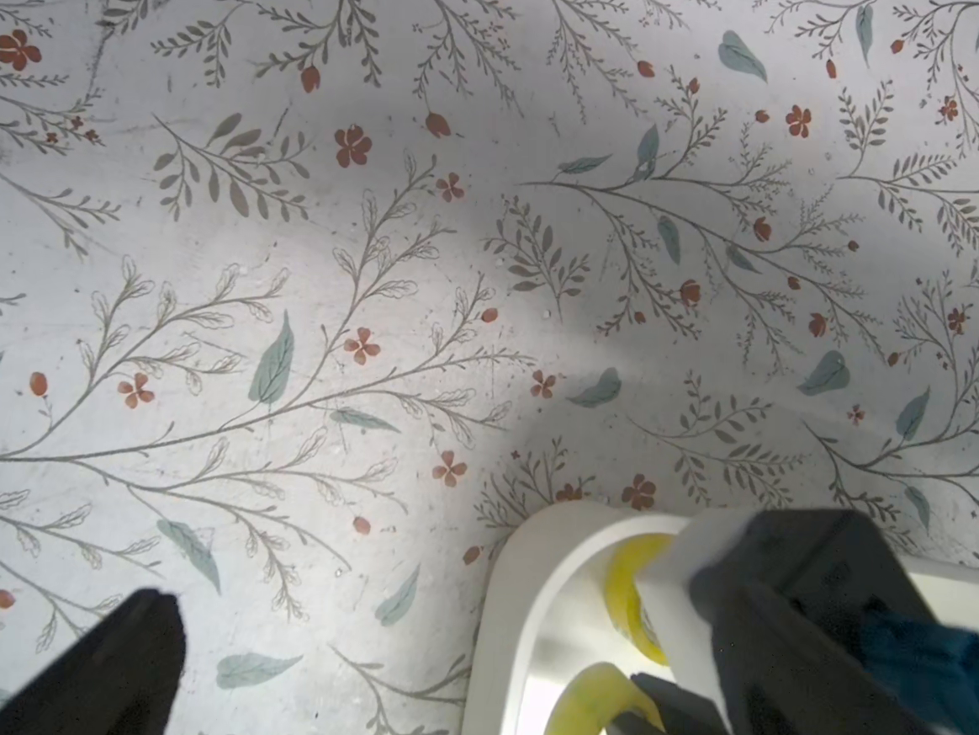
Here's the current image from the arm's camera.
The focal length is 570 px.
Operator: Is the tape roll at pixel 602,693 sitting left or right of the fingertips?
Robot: right
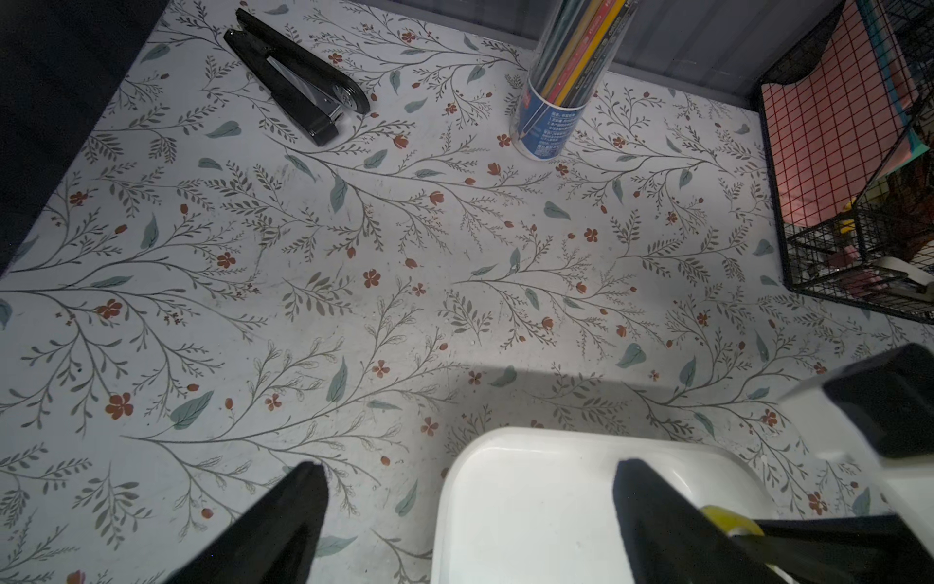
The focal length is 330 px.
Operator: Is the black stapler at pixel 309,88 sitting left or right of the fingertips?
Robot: left
